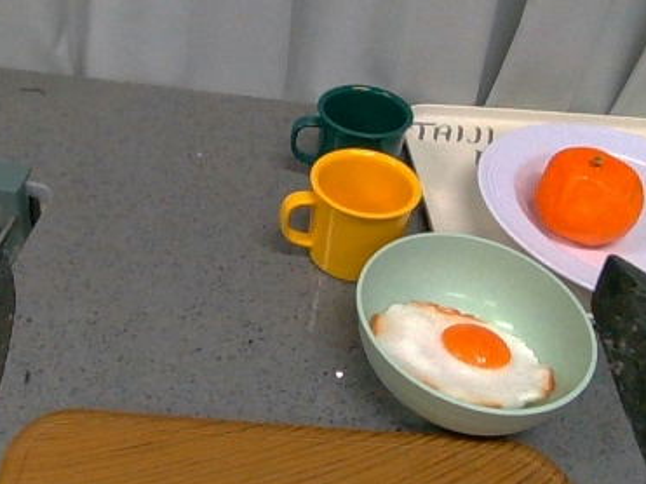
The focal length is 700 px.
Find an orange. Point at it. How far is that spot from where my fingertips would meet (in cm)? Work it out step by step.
Where the fingertips would meet: at (304, 275), depth ~ 10.2 cm
Orange: at (589, 195), depth ~ 50.9 cm
Forward = object depth - fingertip depth = 50.9 - 10.2 = 40.7 cm
Right of the fingertips ~ 25.2 cm
Down from the fingertips ~ 1.6 cm
Distance = sqrt(forward**2 + right**2 + down**2) = sqrt(40.7**2 + 25.2**2 + 1.6**2) = 47.9 cm
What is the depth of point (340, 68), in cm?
68.3
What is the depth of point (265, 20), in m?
0.654
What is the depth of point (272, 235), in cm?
53.0
